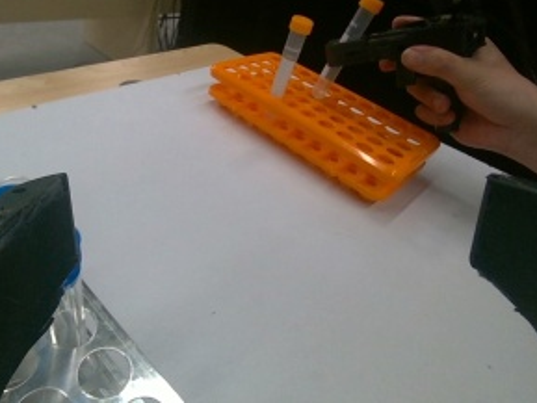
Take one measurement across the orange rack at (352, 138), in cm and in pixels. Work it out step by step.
Real size ≈ 24.2 cm
Edge pixels: (213, 66), (412, 174)
Size in the image = √((412 − 213)² + (174 − 66)²) = 226 px
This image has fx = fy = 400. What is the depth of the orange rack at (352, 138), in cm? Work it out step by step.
Depth = focal length × real size ÷ size in the image = 400 × 24.2 ÷ 226 = 42.8 cm
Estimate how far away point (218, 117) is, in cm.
46.7
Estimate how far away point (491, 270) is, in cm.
8.8
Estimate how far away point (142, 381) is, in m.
0.145
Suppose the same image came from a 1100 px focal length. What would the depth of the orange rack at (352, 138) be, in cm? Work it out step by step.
Depth = focal length × real size ÷ size in the image = 1100 × 24.2 ÷ 226 = 117.8 cm
